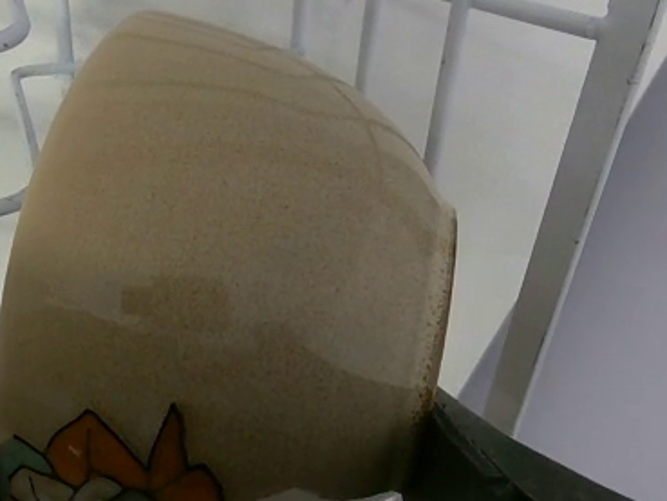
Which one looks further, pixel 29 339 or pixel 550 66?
pixel 550 66

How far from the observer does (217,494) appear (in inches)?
3.96

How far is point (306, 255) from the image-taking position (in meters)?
0.106

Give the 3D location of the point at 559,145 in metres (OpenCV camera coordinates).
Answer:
(0.088, -0.041, 0.293)

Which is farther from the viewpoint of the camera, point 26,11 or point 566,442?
point 566,442

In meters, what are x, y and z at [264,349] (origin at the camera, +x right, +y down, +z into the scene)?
(-0.010, 0.014, 0.101)

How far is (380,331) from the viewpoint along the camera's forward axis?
0.110 metres

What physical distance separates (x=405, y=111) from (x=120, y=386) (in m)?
0.175

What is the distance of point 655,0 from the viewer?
0.385 feet

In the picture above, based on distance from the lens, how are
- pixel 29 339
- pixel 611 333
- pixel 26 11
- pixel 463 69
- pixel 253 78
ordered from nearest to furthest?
pixel 29 339
pixel 253 78
pixel 26 11
pixel 463 69
pixel 611 333

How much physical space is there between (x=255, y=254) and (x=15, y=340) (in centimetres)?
3.6

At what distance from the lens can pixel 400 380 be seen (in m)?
0.113

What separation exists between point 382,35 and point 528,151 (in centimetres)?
8.8

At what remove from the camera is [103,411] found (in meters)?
0.095

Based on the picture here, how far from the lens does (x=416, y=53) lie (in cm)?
24.0

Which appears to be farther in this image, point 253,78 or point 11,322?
point 253,78

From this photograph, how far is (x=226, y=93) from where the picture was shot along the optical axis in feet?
0.364

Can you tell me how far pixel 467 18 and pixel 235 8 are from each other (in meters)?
0.082

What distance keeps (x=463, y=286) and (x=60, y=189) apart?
231mm

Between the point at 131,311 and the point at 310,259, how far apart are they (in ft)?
0.090

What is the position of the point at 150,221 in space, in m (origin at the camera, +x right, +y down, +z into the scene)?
(-0.026, -0.004, 0.098)

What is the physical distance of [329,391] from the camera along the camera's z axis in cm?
10.5

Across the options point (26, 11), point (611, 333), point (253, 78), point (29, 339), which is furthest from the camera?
point (611, 333)
